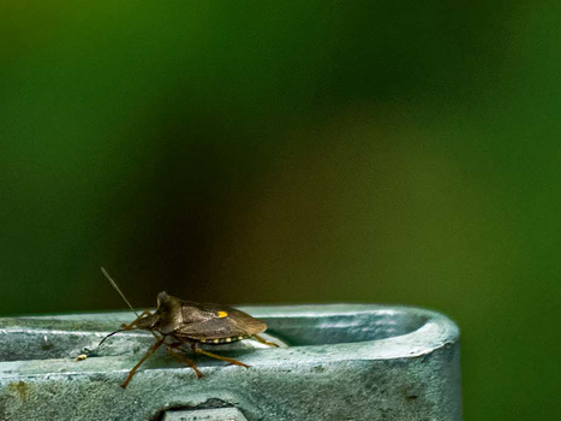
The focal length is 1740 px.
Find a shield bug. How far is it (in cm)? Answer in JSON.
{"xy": [189, 327], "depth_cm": 17.0}
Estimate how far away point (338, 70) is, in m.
0.228
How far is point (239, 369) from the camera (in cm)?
16.7
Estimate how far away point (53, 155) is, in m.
0.229
